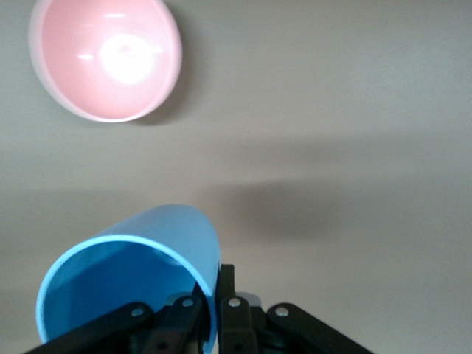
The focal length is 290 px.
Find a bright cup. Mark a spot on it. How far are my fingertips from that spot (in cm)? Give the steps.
Where the fingertips would meet: pixel (219, 282), depth ≈ 16.4 cm
Bright cup: pixel (151, 257), depth ≈ 21.8 cm
Ahead = object depth − fingertip depth = 21.8 − 16.4 = 5.4 cm
Right of the fingertips ≈ -5.5 cm
Down from the fingertips ≈ 0.1 cm
Distance = √(ahead² + right² + down²) = √(5.4² + (-5.5)² + 0.1²) = 7.7 cm
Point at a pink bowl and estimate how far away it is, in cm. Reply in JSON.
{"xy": [107, 55], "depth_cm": 32.1}
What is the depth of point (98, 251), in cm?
16.5
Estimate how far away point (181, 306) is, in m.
0.115
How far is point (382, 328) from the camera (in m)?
0.431
